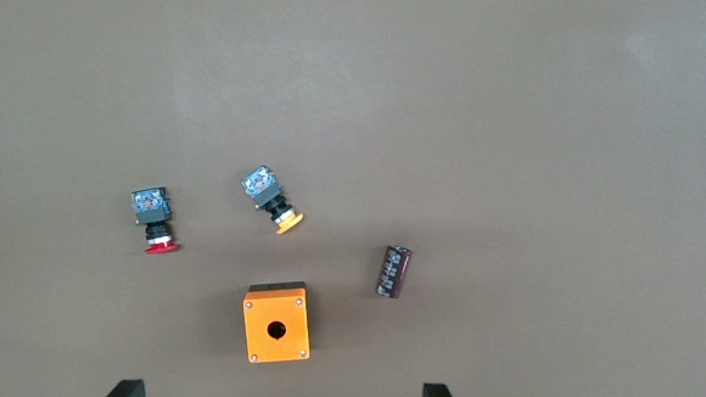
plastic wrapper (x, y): Not visible
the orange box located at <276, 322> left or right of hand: Left
